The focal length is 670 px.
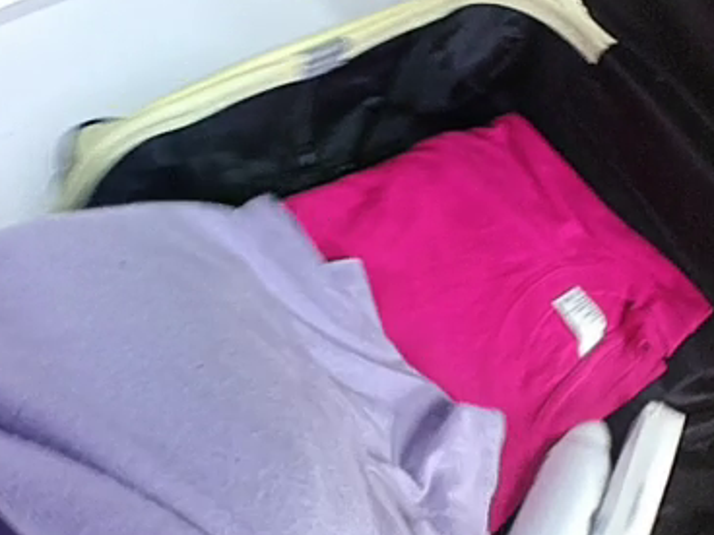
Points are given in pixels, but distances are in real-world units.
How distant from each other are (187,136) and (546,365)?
25.5cm

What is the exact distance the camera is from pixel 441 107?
47.1cm

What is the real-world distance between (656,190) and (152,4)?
40.2cm

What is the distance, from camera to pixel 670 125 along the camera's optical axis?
0.422 m

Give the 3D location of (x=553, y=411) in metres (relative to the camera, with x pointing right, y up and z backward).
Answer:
(0.124, -0.090, -0.399)

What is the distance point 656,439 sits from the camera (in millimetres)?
369

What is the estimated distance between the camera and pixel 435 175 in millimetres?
427

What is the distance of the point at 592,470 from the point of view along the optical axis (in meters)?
0.365

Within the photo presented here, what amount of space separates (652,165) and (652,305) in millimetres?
98

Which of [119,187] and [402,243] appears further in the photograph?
[402,243]

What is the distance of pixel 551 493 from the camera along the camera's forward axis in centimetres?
35.0

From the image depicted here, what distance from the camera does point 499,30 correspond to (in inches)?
17.52

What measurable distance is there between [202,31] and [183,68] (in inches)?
1.59

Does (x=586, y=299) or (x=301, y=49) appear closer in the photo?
(x=301, y=49)

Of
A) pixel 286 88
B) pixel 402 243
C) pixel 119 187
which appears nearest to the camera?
pixel 119 187

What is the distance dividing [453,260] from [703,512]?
0.786 ft

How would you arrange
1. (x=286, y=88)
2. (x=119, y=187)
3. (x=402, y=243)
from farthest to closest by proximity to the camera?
1. (x=402, y=243)
2. (x=286, y=88)
3. (x=119, y=187)

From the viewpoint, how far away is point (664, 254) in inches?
17.82

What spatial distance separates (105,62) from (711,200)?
439 mm

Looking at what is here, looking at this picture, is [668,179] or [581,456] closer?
[581,456]

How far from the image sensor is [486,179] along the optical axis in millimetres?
441

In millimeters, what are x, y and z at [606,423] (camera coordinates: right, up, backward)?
(161, -100, -400)

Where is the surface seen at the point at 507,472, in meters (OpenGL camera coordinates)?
(0.091, -0.122, -0.380)
